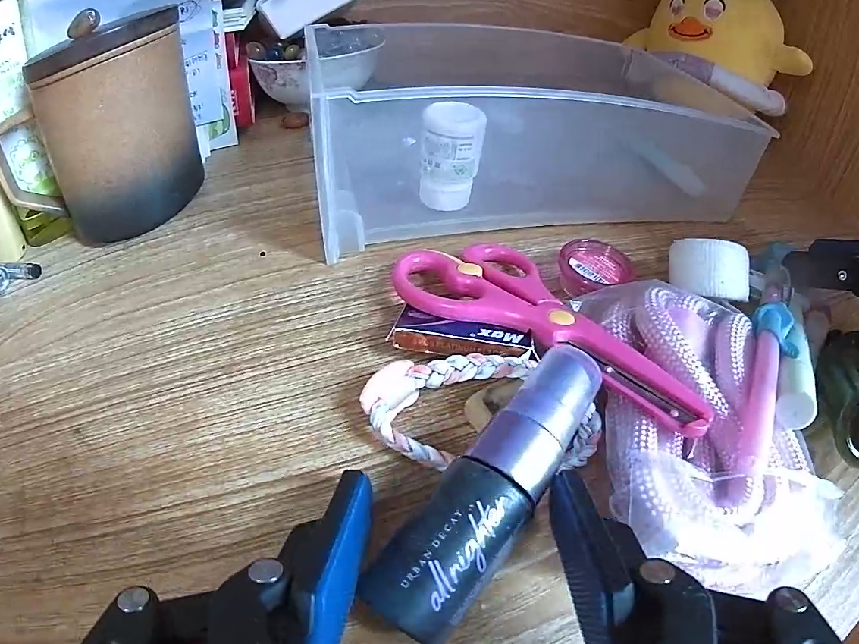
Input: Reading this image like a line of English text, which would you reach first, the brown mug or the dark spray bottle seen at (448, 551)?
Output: The brown mug.
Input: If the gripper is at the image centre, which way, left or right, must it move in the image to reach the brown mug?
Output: Left.
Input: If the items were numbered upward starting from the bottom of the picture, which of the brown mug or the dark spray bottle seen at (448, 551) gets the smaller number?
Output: The dark spray bottle.
